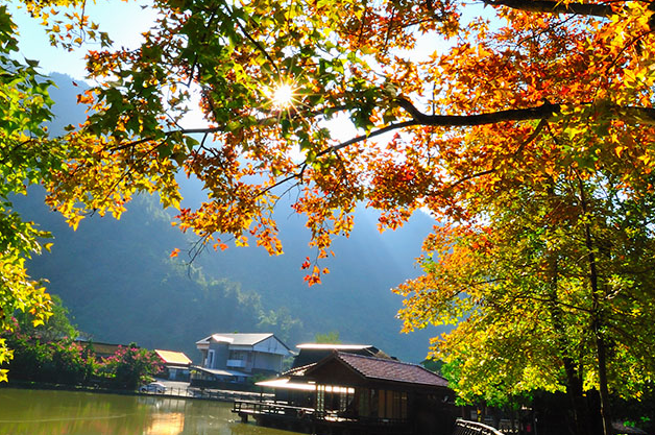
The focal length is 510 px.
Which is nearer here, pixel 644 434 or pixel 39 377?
pixel 644 434

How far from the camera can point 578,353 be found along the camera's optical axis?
488 inches

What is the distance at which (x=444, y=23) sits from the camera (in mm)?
7399

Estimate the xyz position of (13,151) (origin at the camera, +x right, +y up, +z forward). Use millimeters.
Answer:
(-3465, 723, 5221)

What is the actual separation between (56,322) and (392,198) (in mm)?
55089

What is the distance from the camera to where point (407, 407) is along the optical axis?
105ft

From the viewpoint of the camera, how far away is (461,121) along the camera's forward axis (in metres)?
6.42

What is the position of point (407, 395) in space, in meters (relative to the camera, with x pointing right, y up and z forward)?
(4.62, -10.61, 32.21)

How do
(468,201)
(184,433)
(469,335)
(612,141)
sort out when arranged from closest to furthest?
(612,141)
(468,201)
(469,335)
(184,433)

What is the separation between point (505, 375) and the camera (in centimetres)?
1395

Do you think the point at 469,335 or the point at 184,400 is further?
the point at 184,400

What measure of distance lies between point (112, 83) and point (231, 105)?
1.06 meters

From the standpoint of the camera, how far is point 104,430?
2352cm

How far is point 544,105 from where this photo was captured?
6.26 m

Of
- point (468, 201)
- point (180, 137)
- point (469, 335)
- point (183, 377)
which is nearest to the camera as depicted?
point (180, 137)

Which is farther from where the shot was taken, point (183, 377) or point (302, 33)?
point (183, 377)

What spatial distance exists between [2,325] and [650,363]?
12224mm

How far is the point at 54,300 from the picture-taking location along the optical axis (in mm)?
7274

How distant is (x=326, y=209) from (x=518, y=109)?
2.95 m

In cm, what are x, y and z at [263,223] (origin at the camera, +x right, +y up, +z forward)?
(-96, -7, 735)

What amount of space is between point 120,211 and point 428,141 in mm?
4870

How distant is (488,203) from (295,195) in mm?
5112

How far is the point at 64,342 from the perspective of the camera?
143 feet
